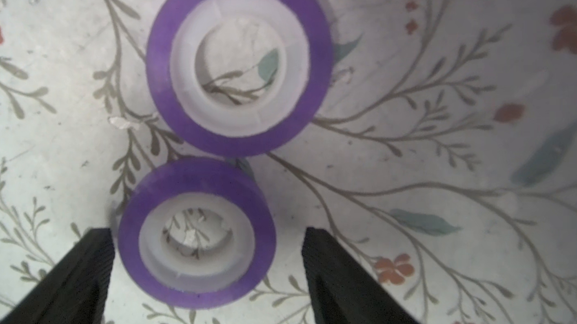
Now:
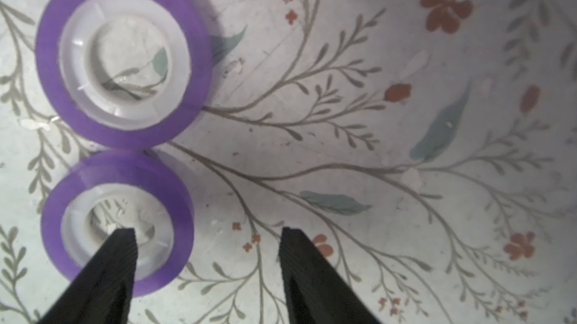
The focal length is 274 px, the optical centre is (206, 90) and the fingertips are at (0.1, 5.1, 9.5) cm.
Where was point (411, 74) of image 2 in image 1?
[526, 94]
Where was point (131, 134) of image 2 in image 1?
[233, 141]
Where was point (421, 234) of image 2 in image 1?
[508, 260]
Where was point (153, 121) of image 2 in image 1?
[258, 129]
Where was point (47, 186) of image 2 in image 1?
[130, 188]
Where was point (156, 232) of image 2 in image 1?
[234, 243]
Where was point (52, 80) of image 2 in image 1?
[159, 79]
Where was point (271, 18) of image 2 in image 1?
[390, 26]
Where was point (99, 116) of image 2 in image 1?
[202, 120]
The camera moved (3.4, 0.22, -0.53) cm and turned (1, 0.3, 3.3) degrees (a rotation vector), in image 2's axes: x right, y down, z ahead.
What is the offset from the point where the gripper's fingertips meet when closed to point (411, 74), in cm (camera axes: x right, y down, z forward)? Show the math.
Same point in image 1: (526, 94)
Lens distortion: small
Corrected for the turn = (526, 94) rotated by (-1, -0.3, -3.3) degrees = (522, 80)
Shift in x = 522 − 411 = 111 px
Pixels from centre = 522 − 206 = 316 px
Depth = (focal length × move right − pixels from centre × move ahead) / shift = (274 × 3.4 − 316 × (-0.53)) / 111 = (931.6 − (-167.48)) / 111 = 1099.08 / 111 = 9.9 cm
Right of the camera = (x − centre x) × depth / focal length = (411 − 206) × 9.9 / 274 = 7.4 cm
Down from the camera = (y − centre y) × depth / focal length = (74 − 90) × 9.9 / 274 = -0.6 cm
Offset = (right, down, depth) − fingertips = (7.4, -0.6, 9.9) − (0.1, 5.1, 9.5) = (7.3, -5.7, 0.4) cm
Between the fingers? no
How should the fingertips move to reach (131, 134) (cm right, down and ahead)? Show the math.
Same point in image 1: (233, 141)
Lens distortion: small
Corrected for the turn = (233, 141) rotated by (-1, -0.3, -3.3) degrees = (235, 144)
Shift in x = 235 − 131 = 104 px
Pixels from centre = 235 − 206 = 29 px
Depth = (focal length × move right − pixels from centre × move ahead) / shift = (274 × 3.4 − 29 × (-0.53)) / 104 = (931.6 − (-15.37)) / 104 = 946.97 / 104 = 9.1 cm
Right of the camera = (x − centre x) × depth / focal length = (131 − 206) × 9.1 / 274 = -2.5 cm
Down from the camera = (y − centre y) × depth / focal length = (134 − 90) × 9.1 / 274 = 1.5 cm
Offset = (right, down, depth) − fingertips = (-2.5, 1.5, 9.1) − (0.1, 5.1, 9.5) = (-2.6, -3.6, -0.4) cm
Between the fingers? no
